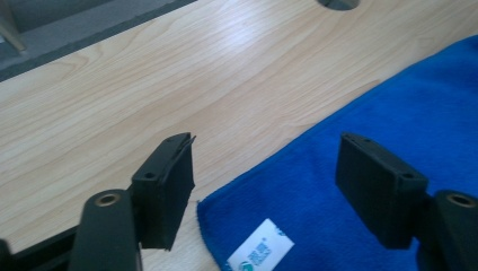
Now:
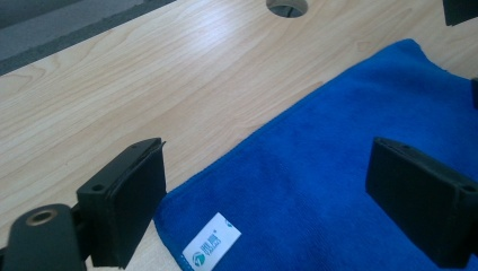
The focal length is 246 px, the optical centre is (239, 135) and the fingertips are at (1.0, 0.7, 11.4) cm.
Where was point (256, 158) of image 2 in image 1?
[308, 160]
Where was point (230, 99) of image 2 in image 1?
[277, 95]
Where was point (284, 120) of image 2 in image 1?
[338, 120]
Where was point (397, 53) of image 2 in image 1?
[467, 50]
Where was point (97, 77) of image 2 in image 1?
[139, 67]
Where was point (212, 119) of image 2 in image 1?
[258, 115]
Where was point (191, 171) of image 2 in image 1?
[236, 170]
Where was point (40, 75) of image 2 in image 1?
[83, 63]
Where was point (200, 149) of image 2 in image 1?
[245, 147]
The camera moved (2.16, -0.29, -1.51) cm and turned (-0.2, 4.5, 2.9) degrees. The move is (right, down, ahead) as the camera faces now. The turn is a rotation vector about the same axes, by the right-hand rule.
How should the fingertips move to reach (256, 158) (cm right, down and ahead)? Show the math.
Same point in image 1: (308, 160)
Lens distortion: small
Without the rotation = (308, 160) rotated by (0.2, -4.5, -2.9) degrees = (289, 156)
Parallax in x = 289 - 256 = 33 px
Pixels from centre = 289 - 239 = 50 px
Depth = (focal length · move right - pixels from centre · move ahead) / parallax = (246 · 2.16 - 50 · (-1.51)) / 33 = (531.36 - (-75.5)) / 33 = 606.86 / 33 = 18.4 cm
Right of the camera = (x - centre x) · depth / focal length = (256 - 239) · 18.4 / 246 = 1.3 cm
Down from the camera = (y - centre y) · depth / focal length = (158 - 135) · 18.4 / 246 = 1.7 cm
From the fingertips = (right, down, depth) - fingertips = (1.3, 1.7, 18.4) - (1.0, 0.7, 11.4) = (0.3, 1.0, 7.0) cm
Would closing now pinch that exact spot? no
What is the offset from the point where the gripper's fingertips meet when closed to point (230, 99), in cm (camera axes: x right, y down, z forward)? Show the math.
Same point in image 1: (277, 95)
Lens distortion: small
Without the rotation = (277, 95) rotated by (0.2, -4.5, -2.9) degrees = (255, 93)
Parallax in x = 255 - 230 = 25 px
Pixels from centre = 255 - 239 = 16 px
Depth = (focal length · move right - pixels from centre · move ahead) / parallax = (246 · 2.16 - 16 · (-1.51)) / 25 = (531.36 - (-24.16)) / 25 = 555.52 / 25 = 22.2 cm
Right of the camera = (x - centre x) · depth / focal length = (230 - 239) · 22.2 / 246 = -0.8 cm
Down from the camera = (y - centre y) · depth / focal length = (99 - 135) · 22.2 / 246 = -3.2 cm
From the fingertips = (right, down, depth) - fingertips = (-0.8, -3.2, 22.2) - (1.0, 0.7, 11.4) = (-1.8, -3.9, 10.8) cm
Would closing now pinch that exact spot? no
